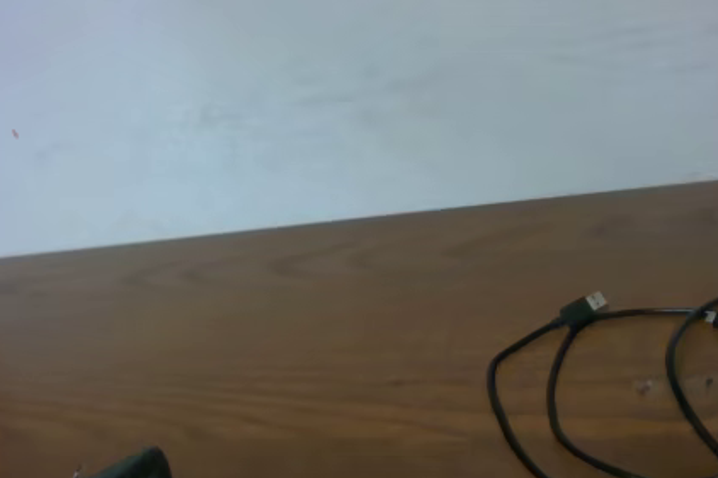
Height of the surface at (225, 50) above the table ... 203 millimetres
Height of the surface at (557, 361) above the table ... 0 millimetres
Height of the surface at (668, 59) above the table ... 127 millimetres
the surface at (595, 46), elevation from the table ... 147 millimetres
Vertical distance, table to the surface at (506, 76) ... 134 millimetres
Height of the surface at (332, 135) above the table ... 102 millimetres
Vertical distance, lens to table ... 244 millimetres
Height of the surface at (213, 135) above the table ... 121 millimetres
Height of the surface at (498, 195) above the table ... 16 millimetres
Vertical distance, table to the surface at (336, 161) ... 74 millimetres
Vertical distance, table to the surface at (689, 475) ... 0 millimetres
